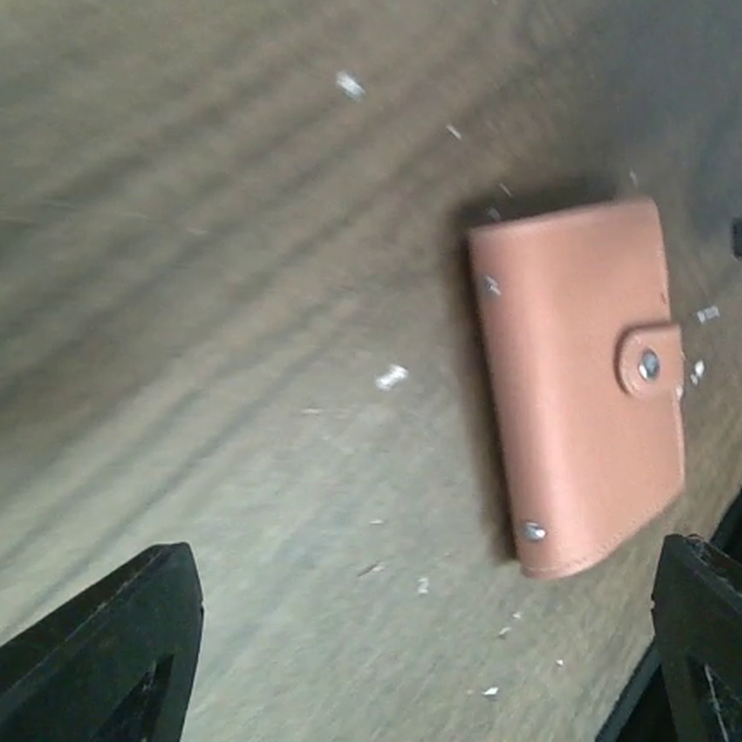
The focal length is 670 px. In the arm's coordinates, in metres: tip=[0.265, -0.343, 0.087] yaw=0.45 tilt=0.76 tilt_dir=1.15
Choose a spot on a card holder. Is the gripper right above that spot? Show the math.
Card holder: pixel (578, 330)
Where the gripper would land: (237, 492)
Gap right in the picture ≈ 0.097 m
Gap up in the picture ≈ 0.039 m
Picture right, in the arm's axes = (cos(yaw), sin(yaw)) = (cos(0.45), sin(0.45)) = (0.900, 0.435)
Picture up, in the arm's axes = (-sin(yaw), cos(yaw)) = (-0.435, 0.900)
Move = gap right × picture right + gap up × picture up = 0.097 × (0.900, 0.435) + 0.039 × (-0.435, 0.900) = (0.070, 0.077) m
New position = tip + move = (0.265, -0.343) + (0.070, 0.077) = (0.335, -0.266) m
Length of the move = √(0.070² + 0.077²) = 0.104 m
Lined up (within 0.02 m)? 0.104 ≥ 0.02, so no
